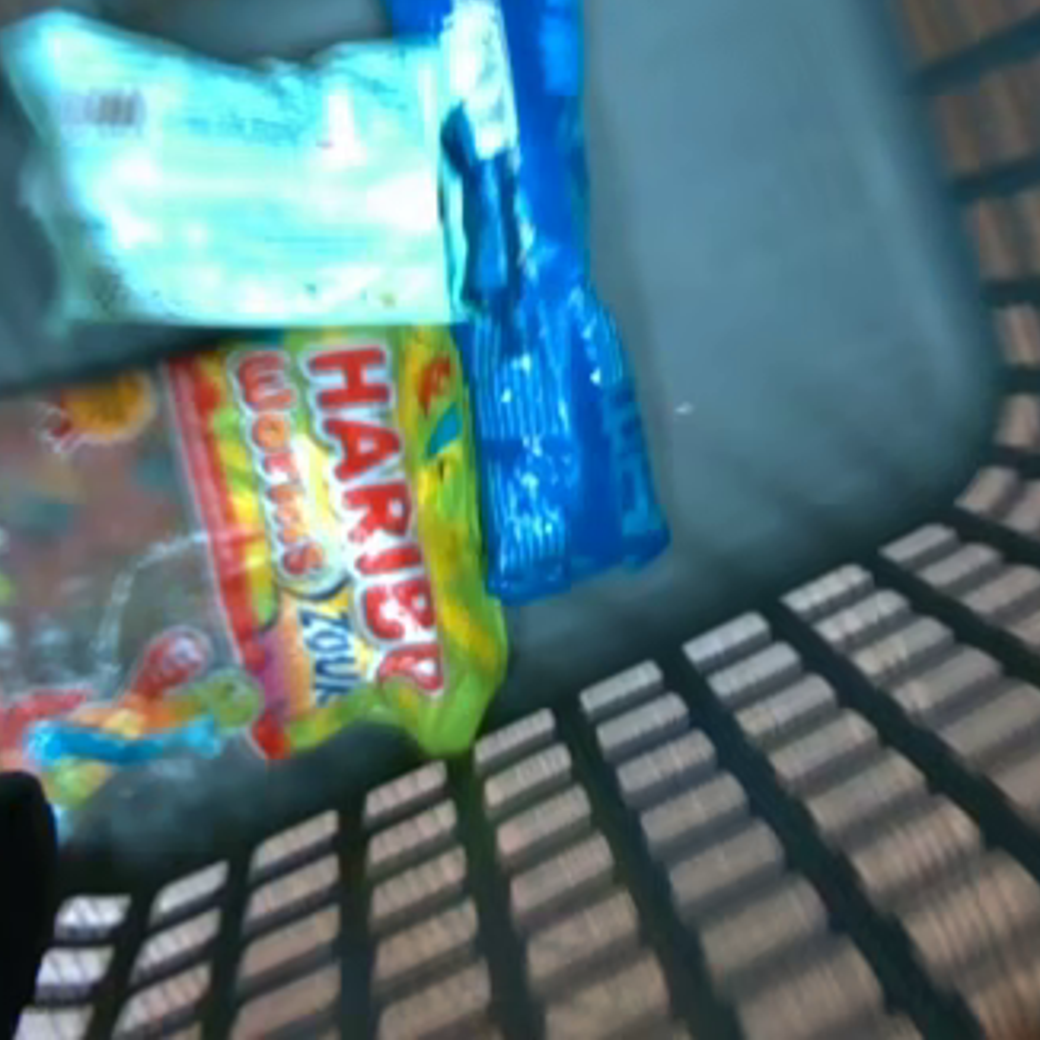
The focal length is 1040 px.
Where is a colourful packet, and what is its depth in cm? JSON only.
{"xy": [157, 556], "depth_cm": 30.1}
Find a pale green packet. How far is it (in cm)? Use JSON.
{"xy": [234, 183], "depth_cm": 29.0}
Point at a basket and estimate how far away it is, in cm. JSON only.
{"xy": [993, 496], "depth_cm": 34.8}
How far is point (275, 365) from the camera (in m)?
0.303
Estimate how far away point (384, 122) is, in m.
0.301
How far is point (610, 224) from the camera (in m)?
0.342
